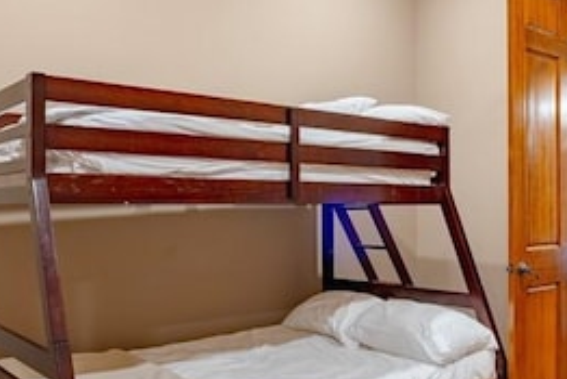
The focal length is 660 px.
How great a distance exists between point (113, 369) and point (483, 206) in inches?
89.1

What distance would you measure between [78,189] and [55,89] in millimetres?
308

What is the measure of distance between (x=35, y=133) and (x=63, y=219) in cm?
119

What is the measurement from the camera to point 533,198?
290 centimetres

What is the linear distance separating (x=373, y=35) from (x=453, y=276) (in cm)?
165

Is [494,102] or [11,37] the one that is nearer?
[11,37]

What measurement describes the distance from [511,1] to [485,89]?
3.80 feet

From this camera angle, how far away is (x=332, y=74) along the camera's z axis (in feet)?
13.5

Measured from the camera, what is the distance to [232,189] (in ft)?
8.04

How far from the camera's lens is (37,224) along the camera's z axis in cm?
208

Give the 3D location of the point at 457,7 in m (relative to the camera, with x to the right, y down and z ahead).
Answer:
(1.15, -1.19, 4.20)

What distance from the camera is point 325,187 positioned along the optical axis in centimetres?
264

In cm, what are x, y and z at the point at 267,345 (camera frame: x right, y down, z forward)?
(-6, 76, 325)

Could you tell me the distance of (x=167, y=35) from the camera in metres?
3.52

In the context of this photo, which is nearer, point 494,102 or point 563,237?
point 563,237

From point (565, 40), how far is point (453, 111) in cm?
115

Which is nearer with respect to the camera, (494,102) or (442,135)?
(442,135)

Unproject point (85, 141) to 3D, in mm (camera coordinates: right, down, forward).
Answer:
(-583, -142, 2213)

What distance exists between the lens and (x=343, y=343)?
3.18 meters

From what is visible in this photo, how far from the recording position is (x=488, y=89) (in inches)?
155

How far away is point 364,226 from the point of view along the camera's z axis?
415cm
